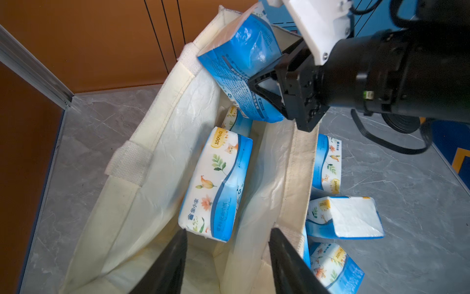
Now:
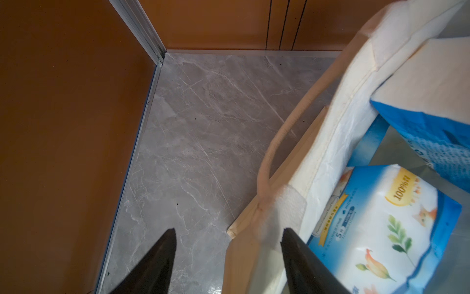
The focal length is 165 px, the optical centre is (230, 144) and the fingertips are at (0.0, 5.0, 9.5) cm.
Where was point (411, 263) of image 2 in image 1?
[224, 174]
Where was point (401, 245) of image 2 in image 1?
[219, 167]
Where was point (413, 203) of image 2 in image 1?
[224, 144]
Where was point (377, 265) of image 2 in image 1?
[207, 182]
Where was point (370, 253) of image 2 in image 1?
[203, 177]
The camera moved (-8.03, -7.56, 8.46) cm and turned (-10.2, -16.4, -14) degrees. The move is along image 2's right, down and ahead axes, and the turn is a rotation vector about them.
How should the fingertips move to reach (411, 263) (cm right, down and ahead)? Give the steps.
Match in image 1: (224, 174)
Lens distortion: small
Corrected for the turn = (224, 174) rotated by (10.2, 16.4, 14) degrees = (268, 148)
Parallax in x = 268 − 411 = -143 px
Pixels from centre = 268 − 230 = 38 px
Depth = (focal length × move right − pixels from centre × move ahead) ÷ parallax = (165 × (-8.03) − 38 × 8.46) ÷ (-143) = (-1324.95 − 321.48) ÷ (-143) = -1646.43 ÷ (-143) = 11.5 cm
Right of the camera ≈ 12.7 cm
Down from the camera ≈ 7.8 cm
From the fingertips = (right, down, depth) − fingertips = (12.7, 7.8, 11.5) − (0.0, 5.0, 9.5) = (12.7, 2.8, 2.0) cm
Between the fingers? no
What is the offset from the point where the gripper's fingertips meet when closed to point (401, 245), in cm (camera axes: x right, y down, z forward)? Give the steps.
Match in image 1: (219, 167)
Lens distortion: small
Corrected for the turn = (219, 167) rotated by (10.2, 16.4, 14) degrees = (265, 140)
Parallax in x = 265 − 401 = -136 px
Pixels from centre = 265 − 230 = 35 px
Depth = (focal length × move right − pixels from centre × move ahead) ÷ parallax = (165 × (-8.03) − 35 × 8.46) ÷ (-136) = (-1324.95 − 296.1) ÷ (-136) = -1621.05 ÷ (-136) = 11.9 cm
Right of the camera ≈ 12.4 cm
Down from the camera ≈ 6.8 cm
From the fingertips = (right, down, depth) − fingertips = (12.4, 6.8, 11.9) − (0.0, 5.0, 9.5) = (12.4, 1.8, 2.4) cm
Between the fingers? no
